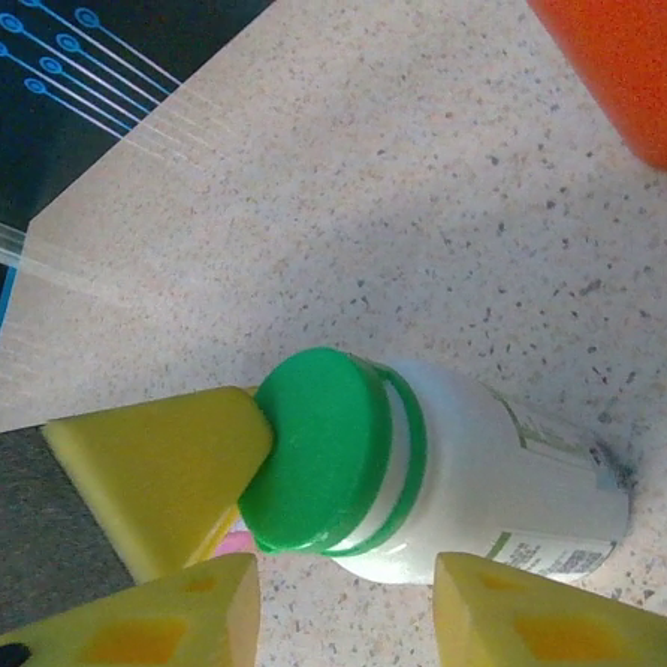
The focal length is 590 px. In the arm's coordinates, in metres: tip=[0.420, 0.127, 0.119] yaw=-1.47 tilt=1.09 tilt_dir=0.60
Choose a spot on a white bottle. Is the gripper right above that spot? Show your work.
White bottle: at (500, 450)
Spot straight below the gripper: (606, 601)
Gap right in the image ≈ 0.012 m (measured parallel to the ground, though from here the point appears left of the landing spot)
Gap up in the image ≈ 0.027 m
Image right, in the arm's axes = (cos(yaw), sin(yaw)) = (cos(-1.47), sin(-1.47)) = (0.101, -0.995)
Image up, in the arm's axes = (-sin(yaw), cos(yaw)) = (0.995, 0.101)
Move = gap right × image right + gap up × image up = 0.012 × (0.101, -0.995) + 0.027 × (0.995, 0.101) = (0.028, -0.009) m
Goal = tip + move = (0.420, 0.127) + (0.028, -0.009) = (0.448, 0.118) m
Length of the move = √(0.028² + (-0.009)²) = 0.029 m
Lined up (within 0.02 m)? 0.029 ≥ 0.02, so no
